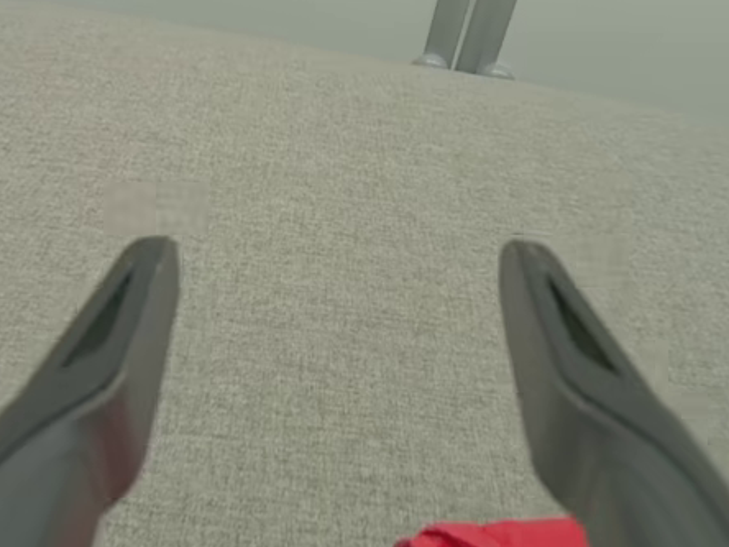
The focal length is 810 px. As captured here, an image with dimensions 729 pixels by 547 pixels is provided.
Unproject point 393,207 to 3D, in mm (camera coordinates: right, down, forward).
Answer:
(11, -27, 328)

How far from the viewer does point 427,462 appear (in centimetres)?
23.8

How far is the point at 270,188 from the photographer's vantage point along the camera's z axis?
0.323 meters

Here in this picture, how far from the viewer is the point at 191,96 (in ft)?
1.215

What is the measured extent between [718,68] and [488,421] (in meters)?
0.711

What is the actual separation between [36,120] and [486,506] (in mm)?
238

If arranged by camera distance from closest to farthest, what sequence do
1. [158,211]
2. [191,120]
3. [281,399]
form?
[281,399], [158,211], [191,120]

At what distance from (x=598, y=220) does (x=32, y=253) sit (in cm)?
23.0

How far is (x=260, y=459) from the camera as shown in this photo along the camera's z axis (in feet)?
0.746

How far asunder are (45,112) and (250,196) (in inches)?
4.10

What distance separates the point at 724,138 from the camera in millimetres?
466

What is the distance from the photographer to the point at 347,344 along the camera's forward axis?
0.265 meters

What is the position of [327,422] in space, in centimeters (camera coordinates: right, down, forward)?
(-1.1, 4.4, 24.1)

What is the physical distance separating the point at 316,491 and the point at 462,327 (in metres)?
0.086

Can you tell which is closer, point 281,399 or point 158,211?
point 281,399

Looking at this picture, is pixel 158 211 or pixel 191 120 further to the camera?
pixel 191 120

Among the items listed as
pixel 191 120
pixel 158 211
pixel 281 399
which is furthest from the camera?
pixel 191 120

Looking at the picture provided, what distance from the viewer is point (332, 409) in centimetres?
24.5

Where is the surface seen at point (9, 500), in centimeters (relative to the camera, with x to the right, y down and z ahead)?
(-3.0, 1.9, 6.7)

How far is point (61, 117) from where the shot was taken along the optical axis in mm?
335

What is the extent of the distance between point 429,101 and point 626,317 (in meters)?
0.173

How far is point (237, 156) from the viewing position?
33.6 cm
